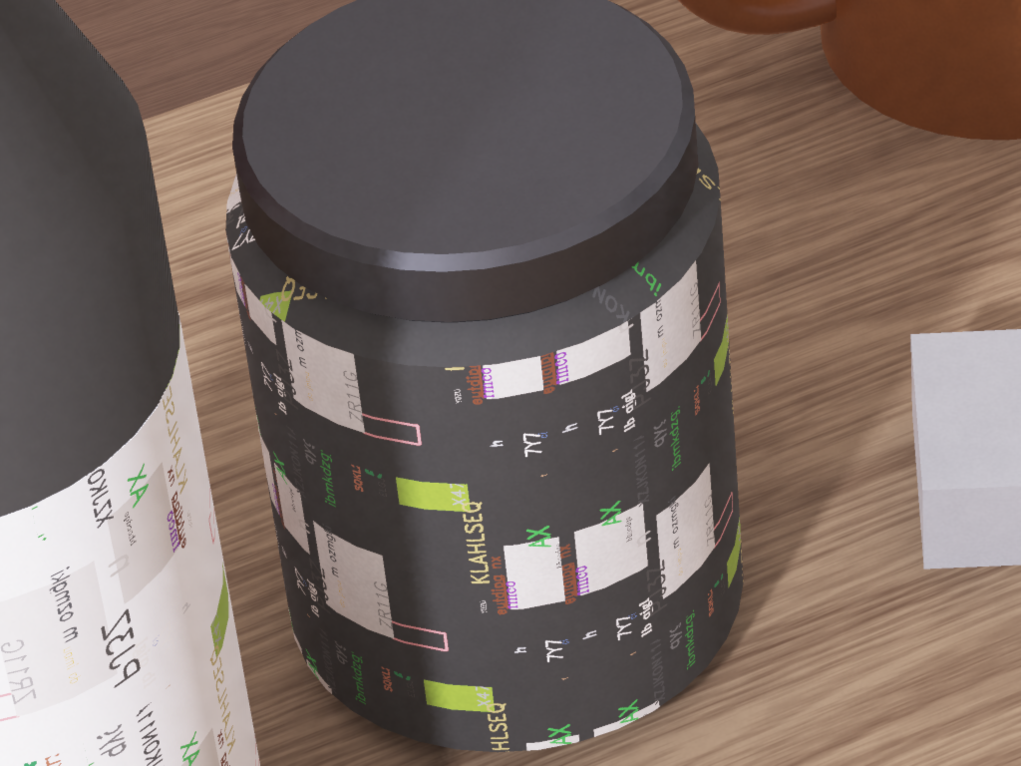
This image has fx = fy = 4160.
### Judging from the image, how far is the jar seen at (490, 364) from the spot at pixel (230, 573)? Give it in inches.
approx. 5.1in

### Not the pixel distance, the real one: how far is the spot at pixel (157, 201) from the spot at pixel (900, 565)? Give it in inches.
approx. 8.9in

### Could you check if the jar seen at (490, 364) is closer to the camera than 40in? Return a boolean.
true

